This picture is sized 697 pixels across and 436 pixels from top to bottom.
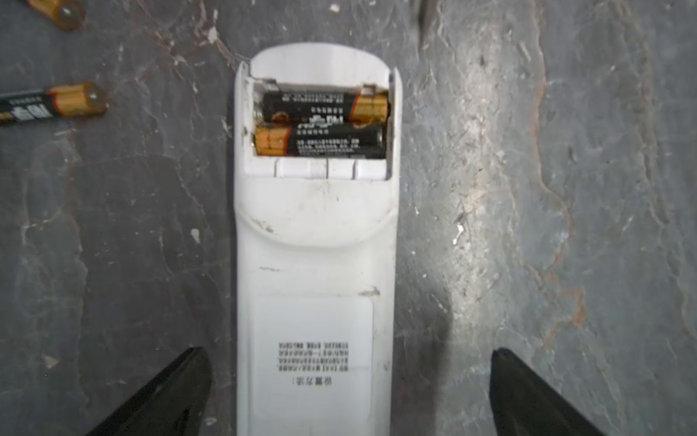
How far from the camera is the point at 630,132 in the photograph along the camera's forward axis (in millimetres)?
113

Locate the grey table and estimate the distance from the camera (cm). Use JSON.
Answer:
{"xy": [600, 175], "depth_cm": 11.5}

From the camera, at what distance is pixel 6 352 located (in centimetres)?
11.8

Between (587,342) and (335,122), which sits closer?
(335,122)

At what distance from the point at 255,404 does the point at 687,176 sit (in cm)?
18.2

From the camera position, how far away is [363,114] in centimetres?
9.7

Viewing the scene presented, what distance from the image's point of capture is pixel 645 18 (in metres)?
0.109

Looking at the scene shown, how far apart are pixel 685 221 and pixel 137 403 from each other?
195mm

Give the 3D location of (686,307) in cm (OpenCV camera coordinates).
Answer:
(13.8, 3.4, 12.1)

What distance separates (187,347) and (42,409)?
0.207 feet

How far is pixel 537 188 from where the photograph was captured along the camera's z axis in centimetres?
11.5

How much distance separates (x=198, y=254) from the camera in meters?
0.115

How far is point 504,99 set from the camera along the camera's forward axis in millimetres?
111

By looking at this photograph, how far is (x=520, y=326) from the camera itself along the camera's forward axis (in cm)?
12.1

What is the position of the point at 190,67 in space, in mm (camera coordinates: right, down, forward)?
(-60, -54, 108)

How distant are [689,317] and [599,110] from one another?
0.288 ft

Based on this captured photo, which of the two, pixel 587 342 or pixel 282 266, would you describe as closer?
pixel 282 266
